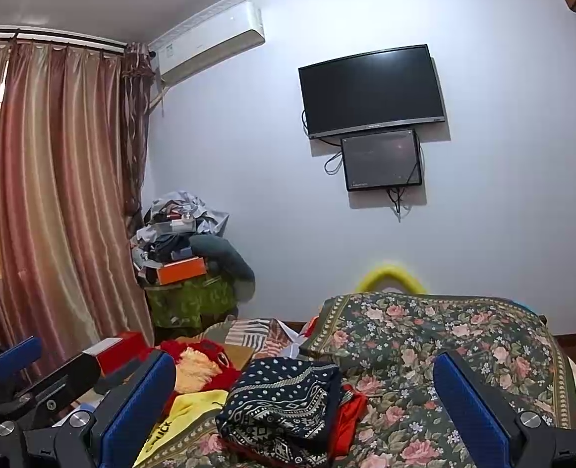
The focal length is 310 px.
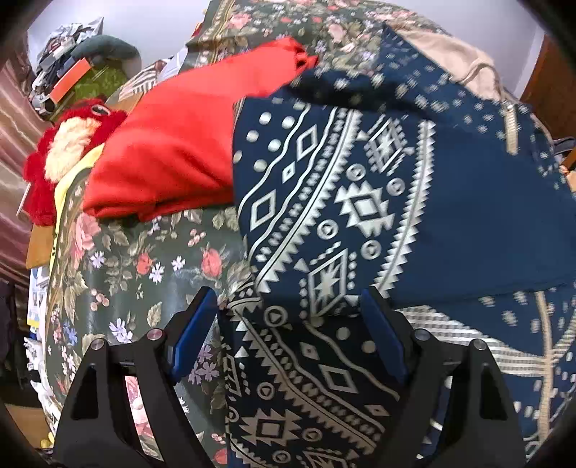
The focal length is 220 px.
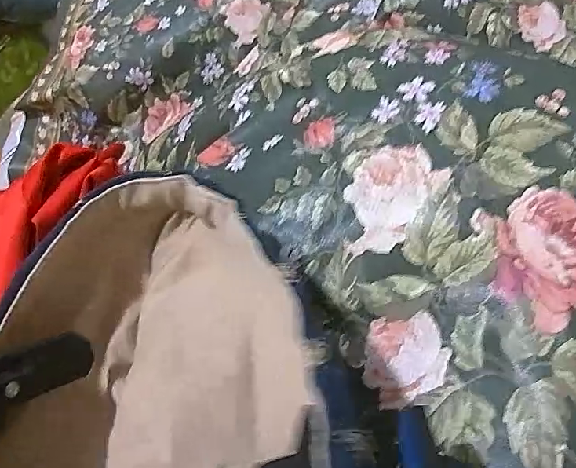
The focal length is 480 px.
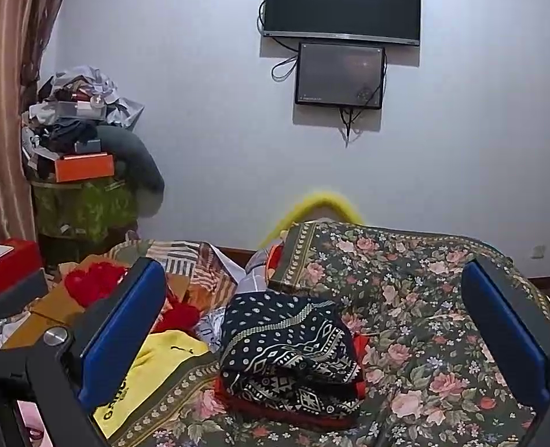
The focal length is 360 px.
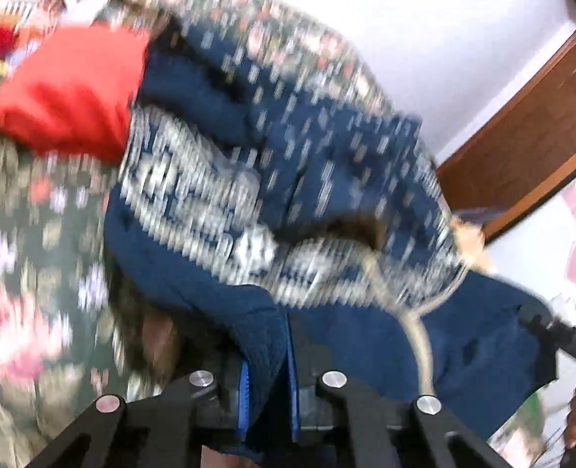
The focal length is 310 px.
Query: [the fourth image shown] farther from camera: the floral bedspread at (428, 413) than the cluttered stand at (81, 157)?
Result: Nope.
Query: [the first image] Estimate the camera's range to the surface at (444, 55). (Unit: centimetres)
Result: 128.1 cm.
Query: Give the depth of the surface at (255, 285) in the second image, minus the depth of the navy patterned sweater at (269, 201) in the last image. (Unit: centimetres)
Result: -15.0 cm.
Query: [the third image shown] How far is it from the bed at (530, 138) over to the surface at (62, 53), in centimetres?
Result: 51.1 cm.
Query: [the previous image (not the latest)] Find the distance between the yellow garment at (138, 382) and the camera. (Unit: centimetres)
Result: 51.3 cm.
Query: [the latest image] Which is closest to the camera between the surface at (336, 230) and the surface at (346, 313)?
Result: The surface at (346, 313).
